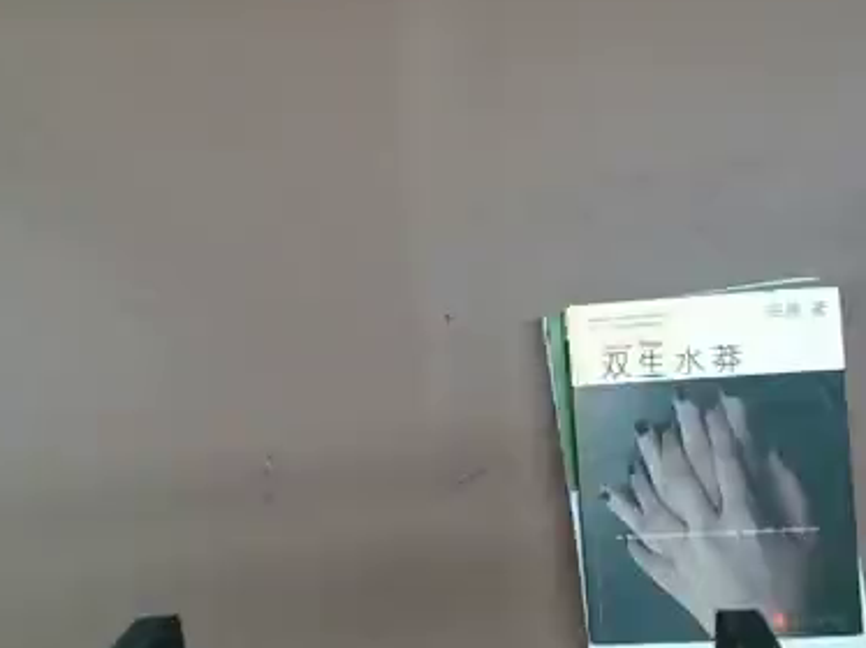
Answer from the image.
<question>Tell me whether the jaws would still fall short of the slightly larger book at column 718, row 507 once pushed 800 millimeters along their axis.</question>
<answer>no</answer>
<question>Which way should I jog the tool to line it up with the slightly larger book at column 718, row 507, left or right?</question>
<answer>Right, judging by the image.</answer>
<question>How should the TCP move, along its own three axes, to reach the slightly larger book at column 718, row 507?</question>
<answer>The gripper should go 136 millimeters right, 115 millimeters down and 380 millimeters forward.</answer>
